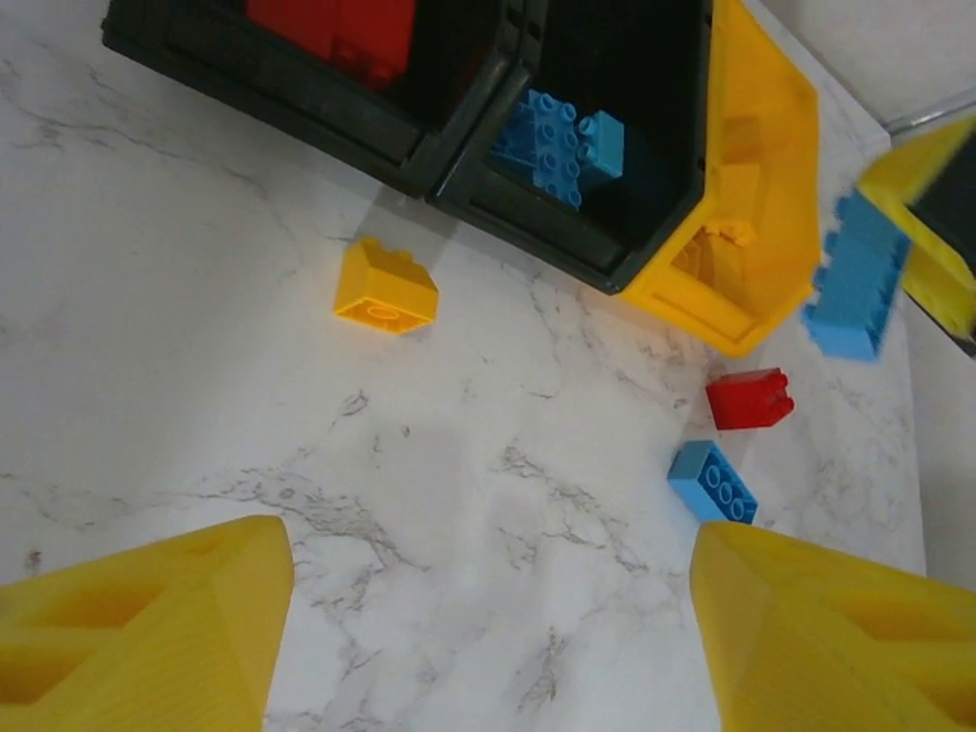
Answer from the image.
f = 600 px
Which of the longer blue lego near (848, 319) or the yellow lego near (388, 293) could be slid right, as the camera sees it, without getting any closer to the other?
The longer blue lego

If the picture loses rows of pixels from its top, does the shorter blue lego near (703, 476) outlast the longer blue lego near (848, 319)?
Yes

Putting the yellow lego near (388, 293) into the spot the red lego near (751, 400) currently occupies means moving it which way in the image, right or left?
Right

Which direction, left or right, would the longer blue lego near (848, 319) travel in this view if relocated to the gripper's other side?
Left

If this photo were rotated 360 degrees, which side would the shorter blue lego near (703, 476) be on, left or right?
Right

